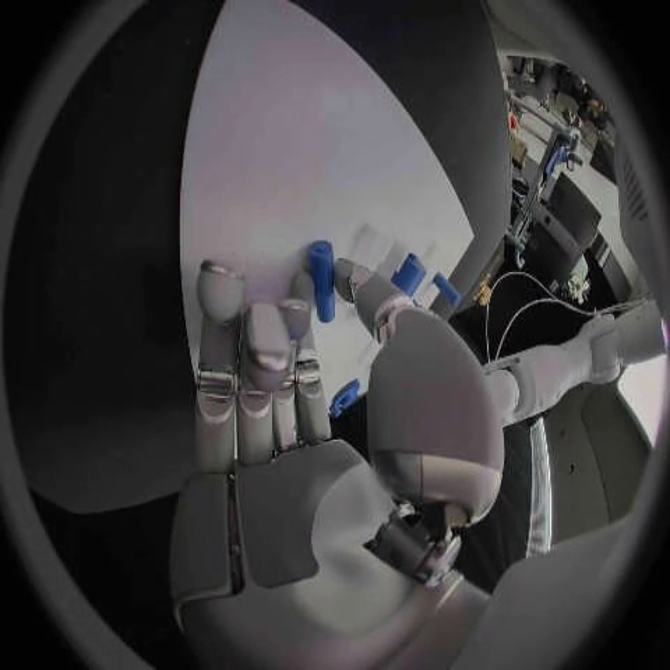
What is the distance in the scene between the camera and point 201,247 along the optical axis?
74mm

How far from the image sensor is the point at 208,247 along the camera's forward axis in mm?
76

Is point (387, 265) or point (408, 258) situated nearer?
point (408, 258)

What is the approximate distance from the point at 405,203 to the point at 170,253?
160 mm

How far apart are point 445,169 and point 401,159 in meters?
0.071

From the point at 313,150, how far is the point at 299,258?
2.09 inches

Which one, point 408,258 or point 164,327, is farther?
point 408,258

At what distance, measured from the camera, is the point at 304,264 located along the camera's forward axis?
0.119 meters

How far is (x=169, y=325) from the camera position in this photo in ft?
0.283

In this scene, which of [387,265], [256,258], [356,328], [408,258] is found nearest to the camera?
[256,258]

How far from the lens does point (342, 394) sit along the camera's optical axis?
328 millimetres

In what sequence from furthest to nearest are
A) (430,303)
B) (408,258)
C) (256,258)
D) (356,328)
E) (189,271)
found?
1. (430,303)
2. (356,328)
3. (408,258)
4. (256,258)
5. (189,271)

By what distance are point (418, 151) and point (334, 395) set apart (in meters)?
0.305

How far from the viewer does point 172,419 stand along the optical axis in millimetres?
129

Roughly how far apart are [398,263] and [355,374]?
18.8cm

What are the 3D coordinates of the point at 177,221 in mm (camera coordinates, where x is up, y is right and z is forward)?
(41, -68, 61)

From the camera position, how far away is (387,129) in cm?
8.3

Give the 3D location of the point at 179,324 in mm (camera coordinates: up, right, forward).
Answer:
(5, -89, 90)

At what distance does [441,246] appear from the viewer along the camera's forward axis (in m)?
0.210

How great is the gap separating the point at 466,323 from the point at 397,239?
3021mm

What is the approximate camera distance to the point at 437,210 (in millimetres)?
158

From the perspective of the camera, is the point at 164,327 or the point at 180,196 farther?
the point at 164,327

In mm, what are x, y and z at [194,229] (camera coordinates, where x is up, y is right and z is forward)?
(38, -61, 67)
